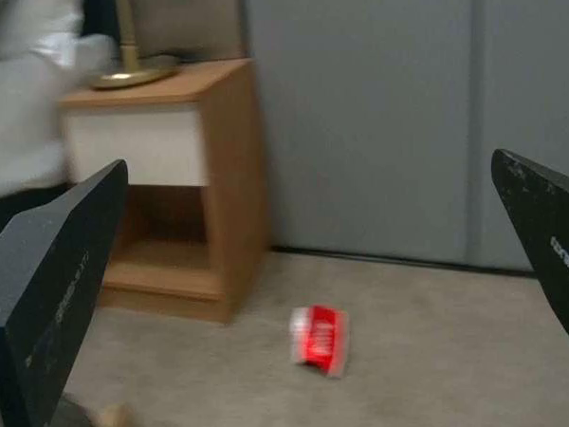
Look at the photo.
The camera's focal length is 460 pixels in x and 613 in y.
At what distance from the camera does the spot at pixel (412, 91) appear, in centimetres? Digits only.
106.4
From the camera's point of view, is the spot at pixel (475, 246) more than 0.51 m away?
yes
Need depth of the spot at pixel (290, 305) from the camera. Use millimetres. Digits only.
1145
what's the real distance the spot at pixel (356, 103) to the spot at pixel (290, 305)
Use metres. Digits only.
0.403
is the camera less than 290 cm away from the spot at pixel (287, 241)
yes
